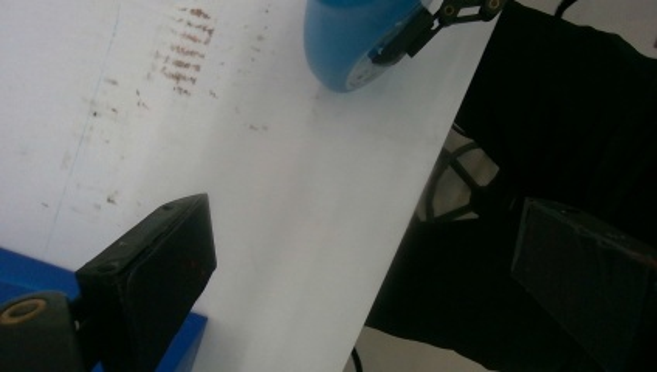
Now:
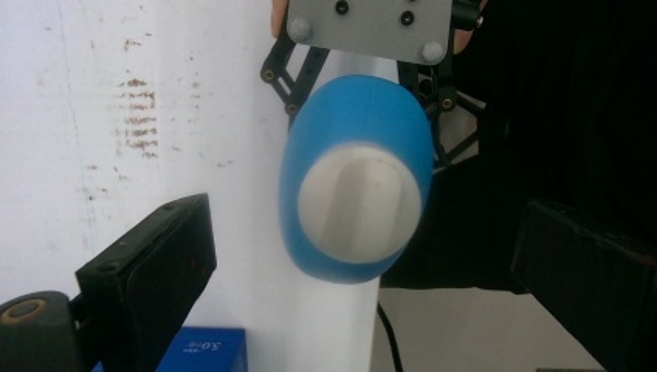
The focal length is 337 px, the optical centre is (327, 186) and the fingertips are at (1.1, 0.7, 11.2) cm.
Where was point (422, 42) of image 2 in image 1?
out of view
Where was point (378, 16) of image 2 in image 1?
out of view
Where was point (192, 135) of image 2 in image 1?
[236, 86]
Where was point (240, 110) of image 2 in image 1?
[296, 80]
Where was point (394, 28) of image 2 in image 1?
out of view
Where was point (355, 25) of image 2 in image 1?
out of view
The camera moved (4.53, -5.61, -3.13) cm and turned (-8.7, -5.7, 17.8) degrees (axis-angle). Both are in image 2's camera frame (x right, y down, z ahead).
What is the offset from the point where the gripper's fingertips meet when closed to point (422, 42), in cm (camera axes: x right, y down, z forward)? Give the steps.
In image 1: out of view, so can't triangulate
Depth ≈ 14.9 cm
Right of the camera = (x - centre x) × depth / focal length = (422 - 327) × 14.9 / 337 = 4.2 cm
Down from the camera = (y - centre y) × depth / focal length = (42 - 186) × 14.9 / 337 = -6.4 cm
Offset = (right, down, depth) - fingertips = (4.2, -6.4, 14.9) - (1.1, 0.7, 11.2) = (3.1, -7.1, 3.7) cm
Between the fingers? no
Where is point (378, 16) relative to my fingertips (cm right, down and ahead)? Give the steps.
In image 1: out of view, so can't triangulate
Depth ≈ 14.5 cm
Right of the camera = (x - centre x) × depth / focal length = (378 - 327) × 14.5 / 337 = 2.2 cm
Down from the camera = (y - centre y) × depth / focal length = (16 - 186) × 14.5 / 337 = -7.3 cm
Offset = (right, down, depth) - fingertips = (2.2, -7.3, 14.5) - (1.1, 0.7, 11.2) = (1.1, -8.0, 3.3) cm
Between the fingers? no
